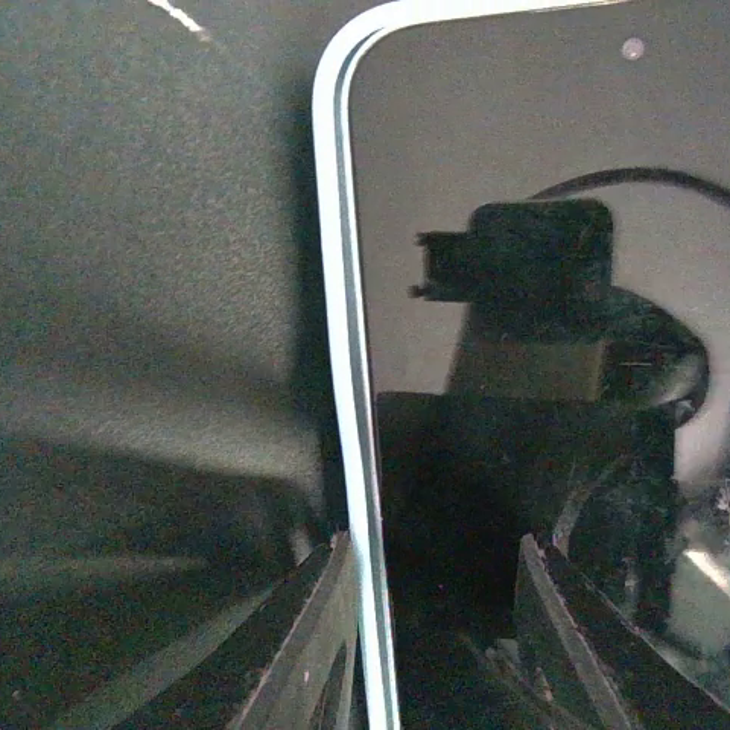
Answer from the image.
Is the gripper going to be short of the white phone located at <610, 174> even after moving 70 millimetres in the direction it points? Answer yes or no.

No.

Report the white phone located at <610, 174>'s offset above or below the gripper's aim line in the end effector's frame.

You'd move 56 millimetres up.

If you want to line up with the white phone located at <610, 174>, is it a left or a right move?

Confirmed: right.

